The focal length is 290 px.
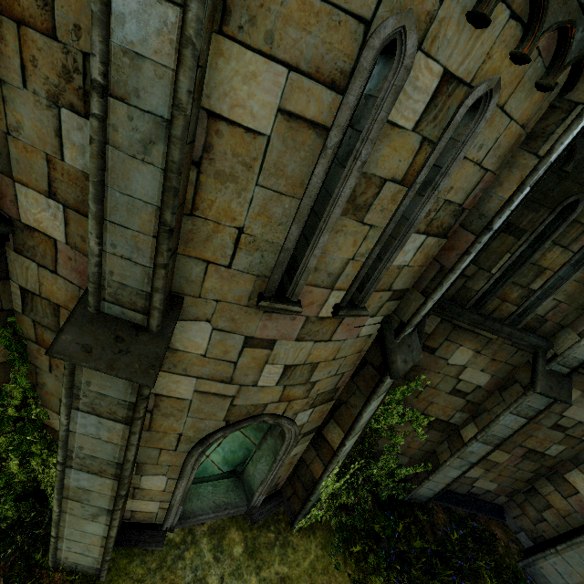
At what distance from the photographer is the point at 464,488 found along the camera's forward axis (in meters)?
9.05

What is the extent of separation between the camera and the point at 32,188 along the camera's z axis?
2830 mm

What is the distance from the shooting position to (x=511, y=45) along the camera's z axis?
2268 millimetres

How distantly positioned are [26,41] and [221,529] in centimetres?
849

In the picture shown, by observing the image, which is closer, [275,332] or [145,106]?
[145,106]

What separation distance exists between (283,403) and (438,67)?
4.41 m

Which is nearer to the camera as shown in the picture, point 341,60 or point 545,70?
point 341,60

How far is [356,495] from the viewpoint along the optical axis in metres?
8.17

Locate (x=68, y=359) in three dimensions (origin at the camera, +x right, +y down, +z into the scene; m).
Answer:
(-2.16, 0.65, 2.83)

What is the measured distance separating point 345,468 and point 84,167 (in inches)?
353

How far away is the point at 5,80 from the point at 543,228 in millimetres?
7419

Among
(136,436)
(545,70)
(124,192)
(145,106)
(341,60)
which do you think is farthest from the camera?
(136,436)

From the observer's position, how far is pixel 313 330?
12.6ft

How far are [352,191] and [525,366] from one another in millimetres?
6688

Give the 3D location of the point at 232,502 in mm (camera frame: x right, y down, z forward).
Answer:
(-1394, 4907, 6812)

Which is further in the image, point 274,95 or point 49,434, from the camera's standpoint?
point 49,434

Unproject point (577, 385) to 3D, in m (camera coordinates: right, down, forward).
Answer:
(6.73, 2.21, 6.89)

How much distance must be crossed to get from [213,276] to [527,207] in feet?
17.2

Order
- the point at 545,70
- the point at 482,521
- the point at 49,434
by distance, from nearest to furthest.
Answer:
the point at 545,70
the point at 49,434
the point at 482,521

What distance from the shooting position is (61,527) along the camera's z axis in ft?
15.0

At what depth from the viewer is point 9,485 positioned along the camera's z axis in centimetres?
512

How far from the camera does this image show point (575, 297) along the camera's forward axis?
5727 millimetres

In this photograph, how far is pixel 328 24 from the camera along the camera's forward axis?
6.38ft
